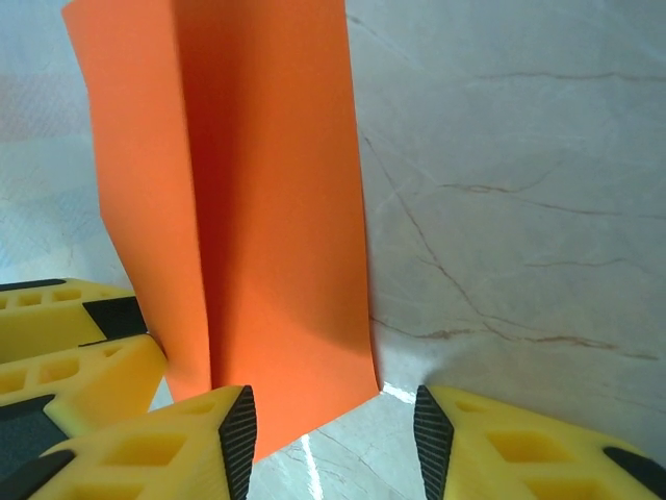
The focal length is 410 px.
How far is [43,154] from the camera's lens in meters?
0.179

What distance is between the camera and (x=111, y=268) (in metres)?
0.180

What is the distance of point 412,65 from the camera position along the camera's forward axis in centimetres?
6.6

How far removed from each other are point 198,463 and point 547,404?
2.40 inches

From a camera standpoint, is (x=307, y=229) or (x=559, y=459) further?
(x=307, y=229)

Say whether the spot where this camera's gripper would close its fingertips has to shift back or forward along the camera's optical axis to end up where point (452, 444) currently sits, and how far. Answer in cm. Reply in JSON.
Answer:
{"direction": "back", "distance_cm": 2.6}

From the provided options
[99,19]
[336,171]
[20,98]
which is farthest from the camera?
[20,98]

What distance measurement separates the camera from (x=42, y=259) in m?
0.246

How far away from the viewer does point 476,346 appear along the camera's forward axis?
7.9 centimetres

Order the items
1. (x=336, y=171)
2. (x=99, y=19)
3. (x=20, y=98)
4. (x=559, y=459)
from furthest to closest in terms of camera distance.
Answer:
(x=20, y=98)
(x=99, y=19)
(x=336, y=171)
(x=559, y=459)

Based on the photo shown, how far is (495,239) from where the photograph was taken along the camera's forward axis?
68mm

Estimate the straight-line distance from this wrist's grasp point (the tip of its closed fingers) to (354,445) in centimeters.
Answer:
3.2

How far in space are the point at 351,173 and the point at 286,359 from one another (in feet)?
0.201

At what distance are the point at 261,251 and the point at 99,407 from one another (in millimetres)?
70

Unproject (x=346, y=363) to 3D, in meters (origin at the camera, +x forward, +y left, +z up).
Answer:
(0.103, -0.005, -0.028)

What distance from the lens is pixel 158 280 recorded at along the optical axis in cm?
14.5

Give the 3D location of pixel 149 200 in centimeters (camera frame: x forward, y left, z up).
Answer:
(13.1, 5.7, 1.6)

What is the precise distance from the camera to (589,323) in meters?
0.064

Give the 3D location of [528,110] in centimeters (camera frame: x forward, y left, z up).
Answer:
(5.8, -2.9, 2.0)

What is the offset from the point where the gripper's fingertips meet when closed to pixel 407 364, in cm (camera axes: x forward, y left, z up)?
(-0.1, -1.6, 1.0)

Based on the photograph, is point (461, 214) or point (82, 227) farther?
point (82, 227)

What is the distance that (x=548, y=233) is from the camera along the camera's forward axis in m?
0.063

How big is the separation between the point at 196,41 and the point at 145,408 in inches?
4.51

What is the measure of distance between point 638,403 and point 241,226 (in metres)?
0.087

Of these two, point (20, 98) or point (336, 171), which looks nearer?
point (336, 171)

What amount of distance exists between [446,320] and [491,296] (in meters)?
0.011

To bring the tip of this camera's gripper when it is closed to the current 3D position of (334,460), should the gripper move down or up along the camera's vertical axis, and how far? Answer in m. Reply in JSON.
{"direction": "down", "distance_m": 0.030}
